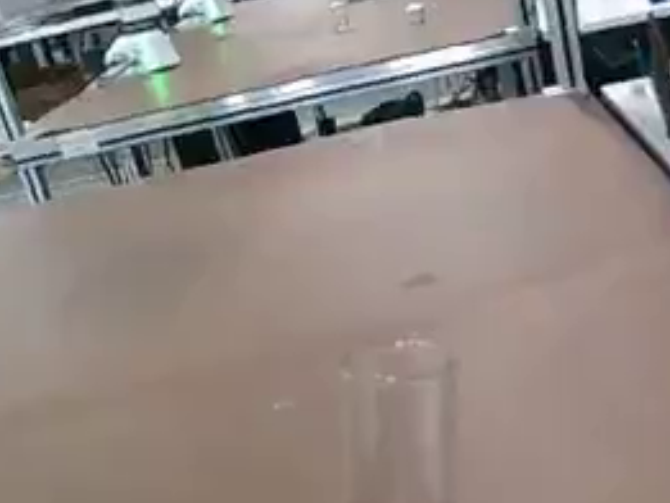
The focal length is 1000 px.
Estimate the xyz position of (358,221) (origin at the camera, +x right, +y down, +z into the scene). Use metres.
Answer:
(0.031, -0.034, 1.185)

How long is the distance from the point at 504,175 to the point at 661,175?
205mm

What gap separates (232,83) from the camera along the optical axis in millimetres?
2440

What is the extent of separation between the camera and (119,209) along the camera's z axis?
1530 mm

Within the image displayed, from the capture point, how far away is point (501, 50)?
222.0 cm

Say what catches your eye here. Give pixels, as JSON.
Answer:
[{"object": "clear glass tube", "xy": [399, 476]}]

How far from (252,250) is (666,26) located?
141.5 cm

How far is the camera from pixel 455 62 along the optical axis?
2206 mm

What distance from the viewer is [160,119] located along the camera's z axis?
7.535ft

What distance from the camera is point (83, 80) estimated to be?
5.68 meters

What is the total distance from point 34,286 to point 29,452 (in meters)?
0.47

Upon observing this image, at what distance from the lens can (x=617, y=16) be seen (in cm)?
221.2

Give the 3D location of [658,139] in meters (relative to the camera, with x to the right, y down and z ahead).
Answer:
(0.410, -0.142, 1.221)

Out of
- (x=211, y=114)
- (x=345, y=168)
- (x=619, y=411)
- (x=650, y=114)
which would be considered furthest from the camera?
(x=211, y=114)

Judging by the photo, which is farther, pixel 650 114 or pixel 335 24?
pixel 335 24

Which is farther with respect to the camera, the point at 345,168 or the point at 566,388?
the point at 345,168

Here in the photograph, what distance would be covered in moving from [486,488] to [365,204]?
0.67 meters

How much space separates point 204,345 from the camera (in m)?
0.94
